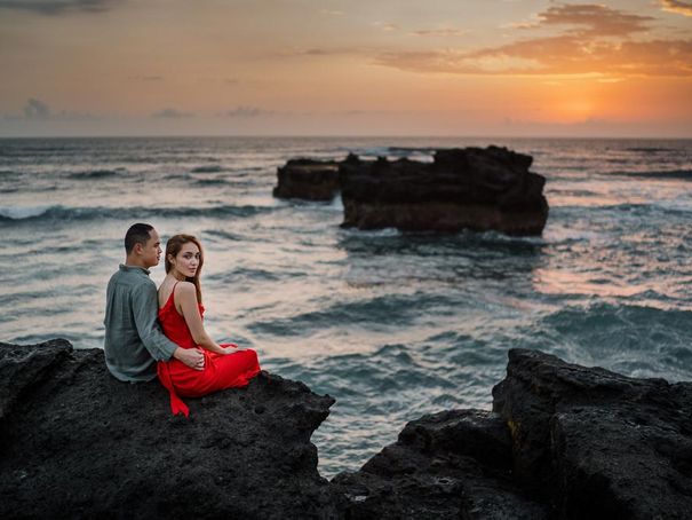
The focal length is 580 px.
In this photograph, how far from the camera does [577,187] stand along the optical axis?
54.1 metres

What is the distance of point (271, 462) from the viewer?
4.04 metres

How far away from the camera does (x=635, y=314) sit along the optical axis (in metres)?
14.0

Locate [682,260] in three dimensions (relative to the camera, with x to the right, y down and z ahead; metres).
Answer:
(12.52, 0.02, 21.78)

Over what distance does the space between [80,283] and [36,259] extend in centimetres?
503

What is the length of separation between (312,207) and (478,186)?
1471 centimetres

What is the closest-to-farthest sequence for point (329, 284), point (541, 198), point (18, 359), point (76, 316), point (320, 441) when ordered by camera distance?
point (18, 359) → point (320, 441) → point (76, 316) → point (329, 284) → point (541, 198)

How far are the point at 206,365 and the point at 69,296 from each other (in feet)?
40.3

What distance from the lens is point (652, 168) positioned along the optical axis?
7730 centimetres

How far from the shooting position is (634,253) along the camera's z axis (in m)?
23.5

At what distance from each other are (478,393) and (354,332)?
12.8 ft

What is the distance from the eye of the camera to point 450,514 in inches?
165

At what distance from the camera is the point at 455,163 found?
28996 millimetres

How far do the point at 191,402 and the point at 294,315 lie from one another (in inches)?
389

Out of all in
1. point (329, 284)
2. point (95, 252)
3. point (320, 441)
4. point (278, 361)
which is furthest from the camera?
point (95, 252)

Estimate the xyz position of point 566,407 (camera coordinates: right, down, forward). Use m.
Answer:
(1.80, 1.20, 4.76)

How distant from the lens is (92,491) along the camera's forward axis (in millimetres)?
3790

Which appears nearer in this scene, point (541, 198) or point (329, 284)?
point (329, 284)

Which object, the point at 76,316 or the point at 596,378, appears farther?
the point at 76,316

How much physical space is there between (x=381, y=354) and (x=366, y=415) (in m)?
2.58

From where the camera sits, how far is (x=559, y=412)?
4.53m

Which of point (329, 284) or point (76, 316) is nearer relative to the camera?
point (76, 316)

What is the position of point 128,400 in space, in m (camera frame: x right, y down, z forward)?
(-1.68, 1.08, 4.43)
